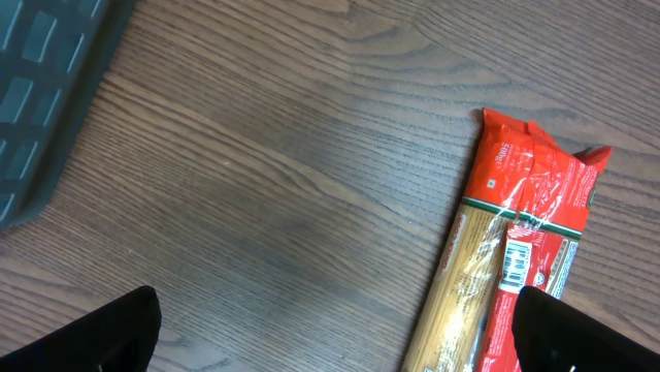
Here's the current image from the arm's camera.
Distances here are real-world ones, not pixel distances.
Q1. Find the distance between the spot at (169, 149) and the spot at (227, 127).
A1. 4.7 centimetres.

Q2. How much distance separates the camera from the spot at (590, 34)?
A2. 24.6 centimetres.

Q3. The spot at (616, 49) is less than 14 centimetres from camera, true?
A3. No.

